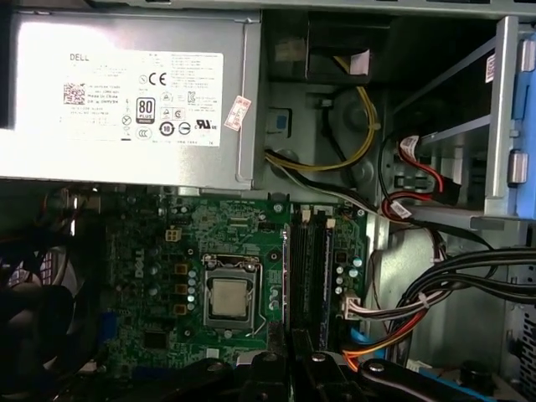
<question>Can the hand, opened 80 millimeters, get around the CPU socket located at 231,275?</question>
<answer>yes</answer>
<question>Quick check: how far is the motherboard located at 199,280 from the CPU socket located at 231,275 in millimetres?</question>
<answer>30 millimeters</answer>
<question>Longest visible extent of the CPU socket located at 231,275 in millimetres?</question>
<answer>66 millimeters</answer>
